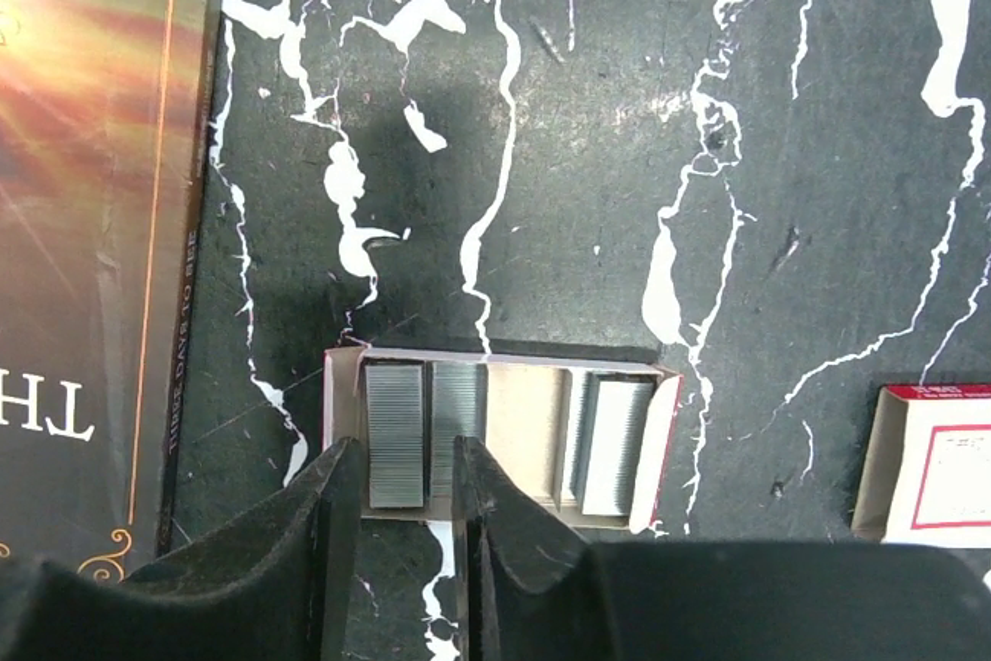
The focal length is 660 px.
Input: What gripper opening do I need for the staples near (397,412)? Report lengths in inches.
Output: 0.5
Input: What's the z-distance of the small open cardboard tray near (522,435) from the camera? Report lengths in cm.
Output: 15.5
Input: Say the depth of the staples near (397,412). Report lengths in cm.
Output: 14.8
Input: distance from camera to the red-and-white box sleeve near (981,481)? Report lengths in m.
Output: 0.154
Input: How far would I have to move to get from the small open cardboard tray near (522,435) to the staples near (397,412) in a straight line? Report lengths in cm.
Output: 3.0
